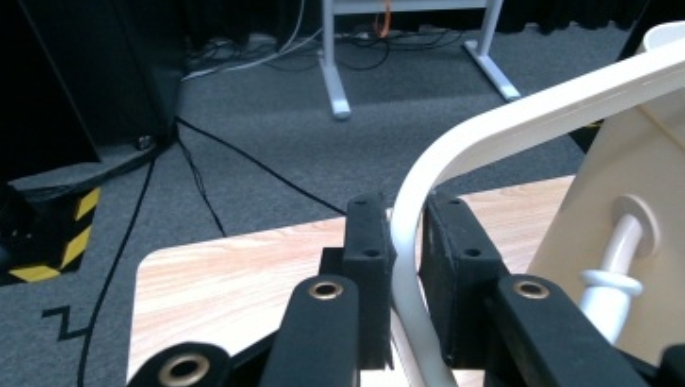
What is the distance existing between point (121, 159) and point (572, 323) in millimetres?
1575

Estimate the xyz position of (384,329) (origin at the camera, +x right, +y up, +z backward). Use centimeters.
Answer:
(0.8, -2.6, -7.8)

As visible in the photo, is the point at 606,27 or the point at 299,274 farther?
the point at 606,27

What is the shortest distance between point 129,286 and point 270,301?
0.87 metres

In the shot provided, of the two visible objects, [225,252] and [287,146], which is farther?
[287,146]

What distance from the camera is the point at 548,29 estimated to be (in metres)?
2.16

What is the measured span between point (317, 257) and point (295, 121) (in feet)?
3.97

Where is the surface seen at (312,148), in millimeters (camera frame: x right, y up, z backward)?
(-109, 165, -1515)

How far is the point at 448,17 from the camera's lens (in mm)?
2087

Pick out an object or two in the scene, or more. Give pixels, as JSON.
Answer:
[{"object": "ring", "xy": [531, 110]}]

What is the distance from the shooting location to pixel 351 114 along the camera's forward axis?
1.66 meters

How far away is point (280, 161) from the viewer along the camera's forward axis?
1.47 meters

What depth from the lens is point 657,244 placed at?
0.21 meters

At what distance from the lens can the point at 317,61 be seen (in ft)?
6.28

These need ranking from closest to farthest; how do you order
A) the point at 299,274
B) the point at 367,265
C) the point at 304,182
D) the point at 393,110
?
the point at 367,265 < the point at 299,274 < the point at 304,182 < the point at 393,110

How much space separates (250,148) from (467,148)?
146.1 cm

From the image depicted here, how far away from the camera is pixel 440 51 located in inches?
78.58

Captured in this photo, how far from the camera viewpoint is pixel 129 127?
4.632 ft
